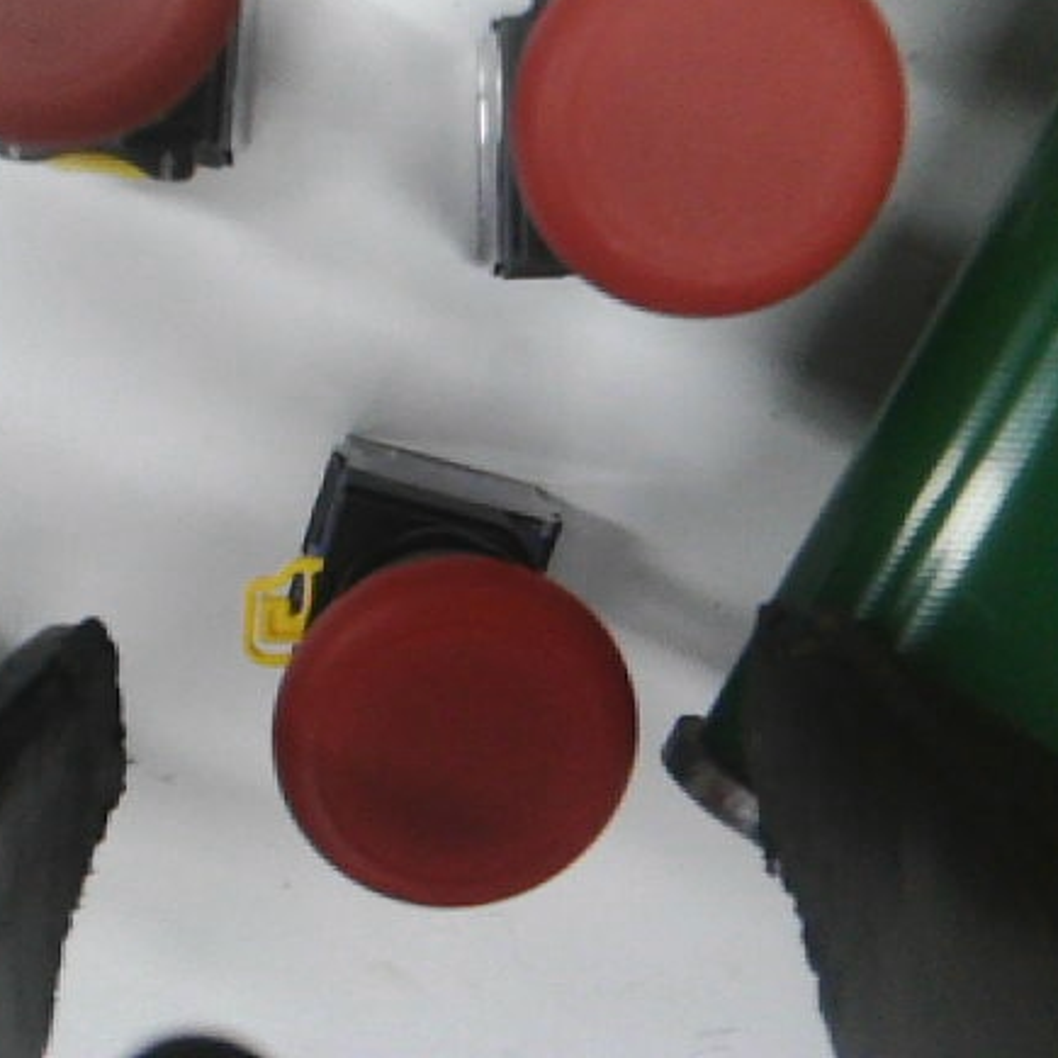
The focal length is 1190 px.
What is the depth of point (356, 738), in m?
0.122
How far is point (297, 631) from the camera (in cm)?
15.9
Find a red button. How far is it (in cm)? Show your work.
Pixel: (708, 110)
Opposite edges: (514, 116), (903, 116)
Span in pixels = 903 - 514 = 389 px
Real span ≈ 3.8 cm
Depth = focal length × real span / span in pixels = 1190 × 3.8 / 389 = 11.6 cm
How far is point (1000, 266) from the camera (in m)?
0.131
